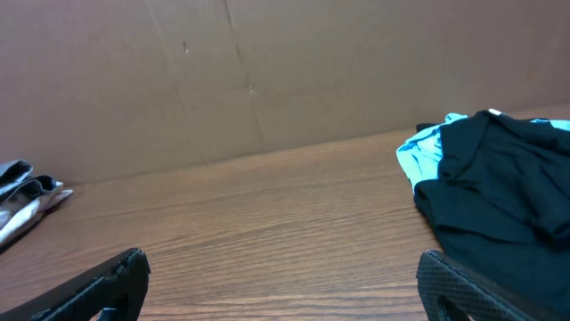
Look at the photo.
Operator: Should the hand be moved left or right to match up with the black garment at <493, 205>?
Robot: Right.
Operator: How much approach distance remains between the fingertips and the black garment at <493, 205>? No need to be exact.
Robot: 8 in.
